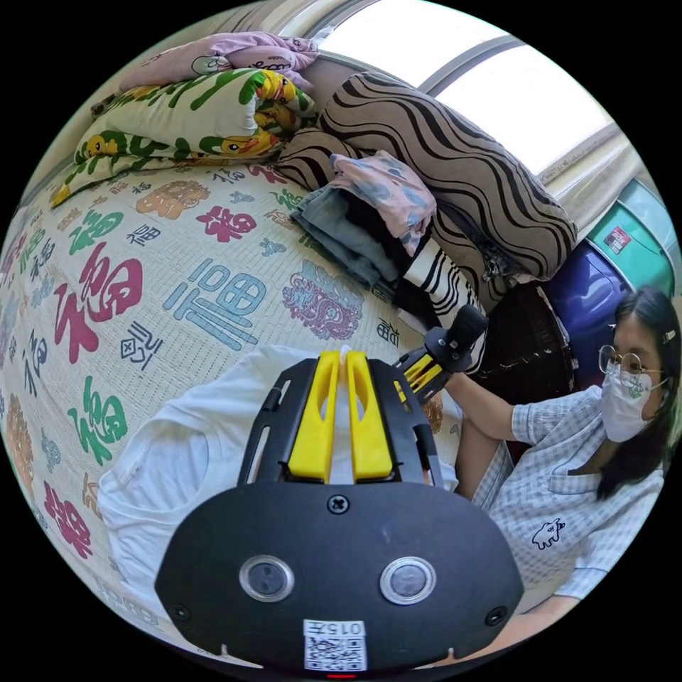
nearest to cam (the point at 478,453|the point at 462,197):
point at 478,453
